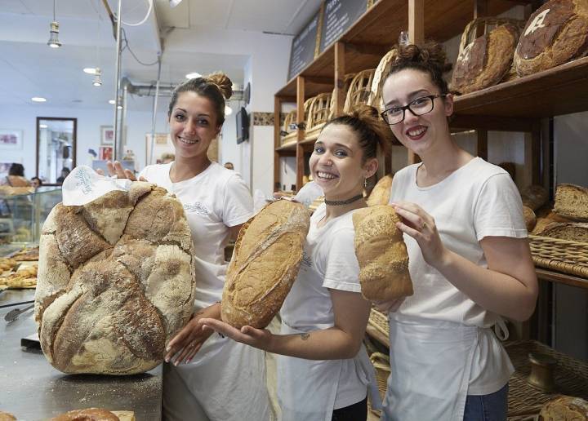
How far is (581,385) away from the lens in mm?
1763

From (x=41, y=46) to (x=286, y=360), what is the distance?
5.38 metres

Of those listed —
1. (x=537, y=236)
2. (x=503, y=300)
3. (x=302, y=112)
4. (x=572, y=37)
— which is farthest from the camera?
(x=302, y=112)

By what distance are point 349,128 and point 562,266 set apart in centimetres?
77

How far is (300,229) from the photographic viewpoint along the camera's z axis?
1.11 metres

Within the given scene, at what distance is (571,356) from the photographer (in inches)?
80.5

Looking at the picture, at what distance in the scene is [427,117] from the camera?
45.6 inches

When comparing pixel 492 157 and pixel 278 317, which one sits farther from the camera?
pixel 278 317

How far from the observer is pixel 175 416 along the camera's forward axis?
1449 mm

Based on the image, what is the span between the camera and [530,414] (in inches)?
65.6

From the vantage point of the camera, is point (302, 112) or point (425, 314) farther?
point (302, 112)

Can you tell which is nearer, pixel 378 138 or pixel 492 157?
pixel 378 138

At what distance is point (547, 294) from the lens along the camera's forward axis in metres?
2.09

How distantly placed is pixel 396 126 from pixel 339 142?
0.53ft

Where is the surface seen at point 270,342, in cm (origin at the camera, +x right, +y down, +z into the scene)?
(-6, 31, 104)

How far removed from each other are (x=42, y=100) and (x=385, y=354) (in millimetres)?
9282

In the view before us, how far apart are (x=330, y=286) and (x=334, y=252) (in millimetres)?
88

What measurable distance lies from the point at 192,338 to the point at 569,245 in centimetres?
121

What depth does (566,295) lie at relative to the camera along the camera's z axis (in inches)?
79.8

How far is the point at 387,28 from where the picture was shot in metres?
2.61

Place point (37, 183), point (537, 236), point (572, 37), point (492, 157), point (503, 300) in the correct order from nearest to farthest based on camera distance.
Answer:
point (503, 300)
point (572, 37)
point (537, 236)
point (492, 157)
point (37, 183)

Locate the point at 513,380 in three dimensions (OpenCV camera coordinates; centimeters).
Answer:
(95, 74, 189)

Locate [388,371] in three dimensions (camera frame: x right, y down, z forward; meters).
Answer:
(0.51, 0.86, 2.34)
